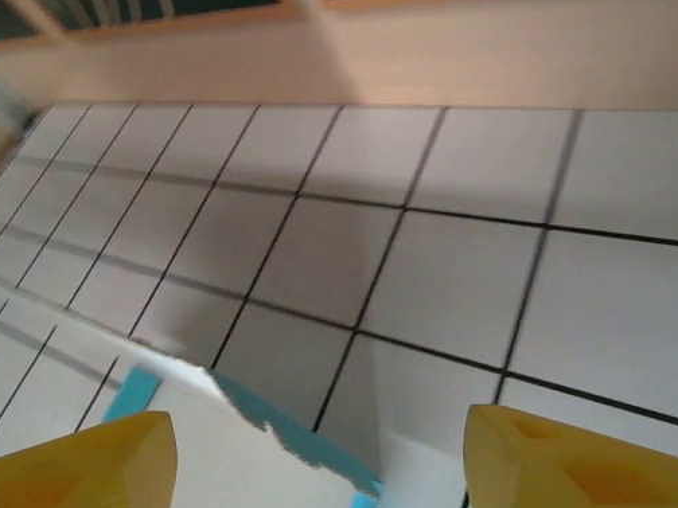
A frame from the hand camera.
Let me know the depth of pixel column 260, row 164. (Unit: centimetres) Somewhere near 48.8 cm.
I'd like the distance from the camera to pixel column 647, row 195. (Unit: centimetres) Roughly 33.2 cm.
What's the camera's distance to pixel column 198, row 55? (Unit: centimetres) That's 50.0 cm.
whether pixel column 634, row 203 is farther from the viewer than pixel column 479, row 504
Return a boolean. true
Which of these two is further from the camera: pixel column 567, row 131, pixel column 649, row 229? It would be pixel column 567, row 131.
